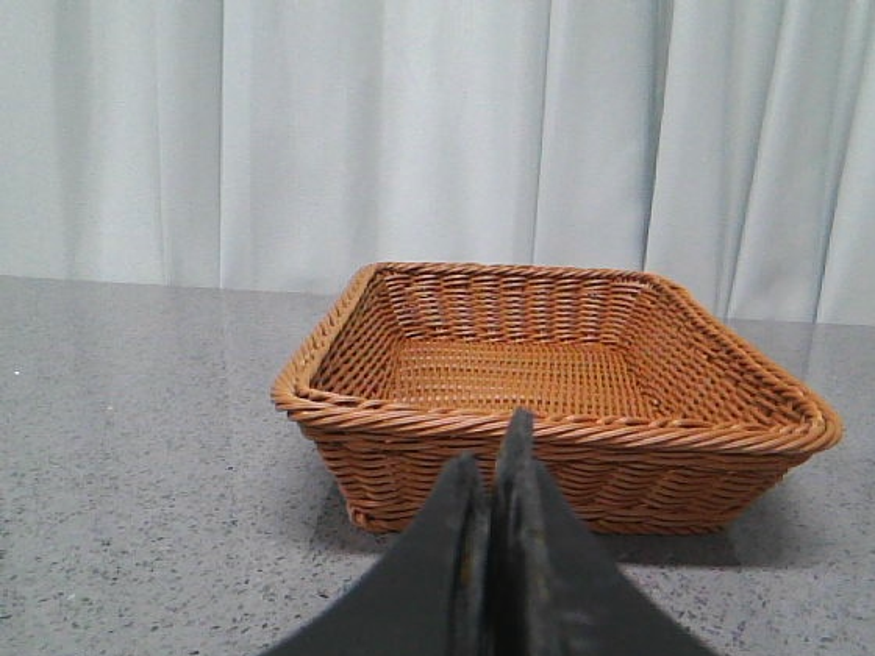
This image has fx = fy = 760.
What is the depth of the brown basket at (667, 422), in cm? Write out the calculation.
Real span ≈ 24.0 cm
Edge pixels: (272, 395), (822, 401)
Span in pixels = √((822 - 272)² + (401 - 395)²) = 550 px
Depth = focal length · real span / span in pixels = 760 · 24.0 / 550 = 33.2 cm
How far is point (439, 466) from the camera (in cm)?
31.2
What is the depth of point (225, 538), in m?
0.33
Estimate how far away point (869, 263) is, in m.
0.80
